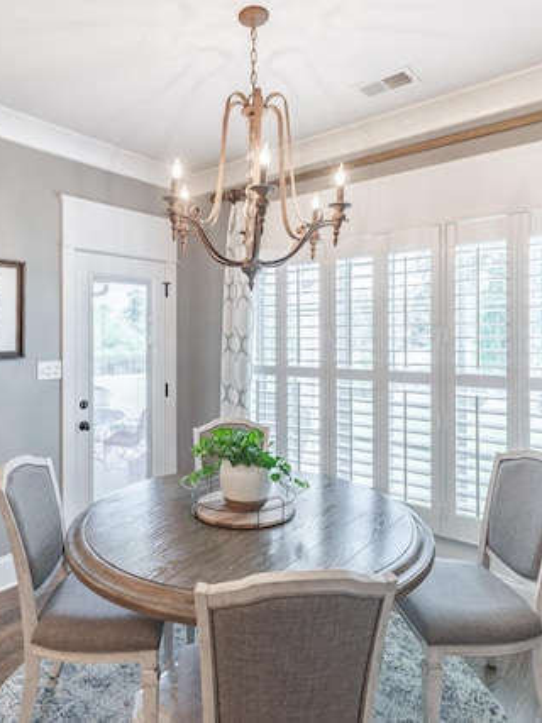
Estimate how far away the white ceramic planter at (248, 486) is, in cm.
183.3
